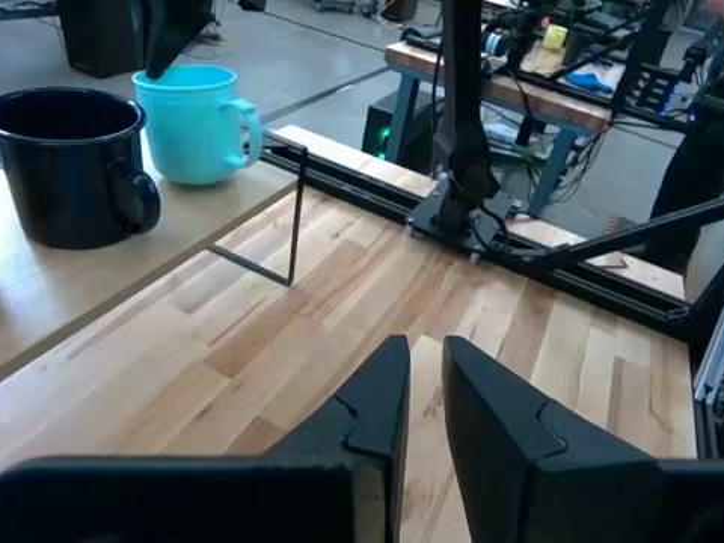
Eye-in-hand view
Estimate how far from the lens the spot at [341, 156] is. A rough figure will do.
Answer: 36 inches
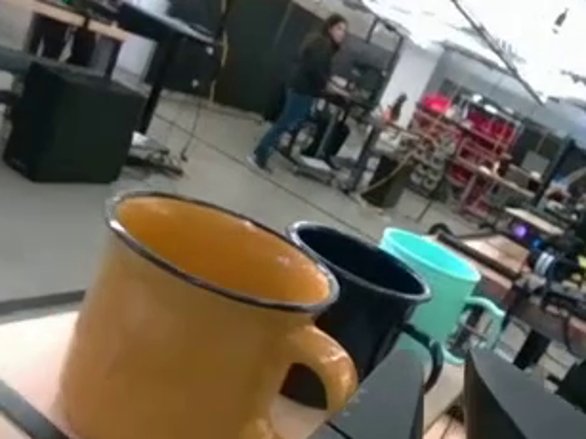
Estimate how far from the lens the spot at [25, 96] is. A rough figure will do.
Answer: 149 inches
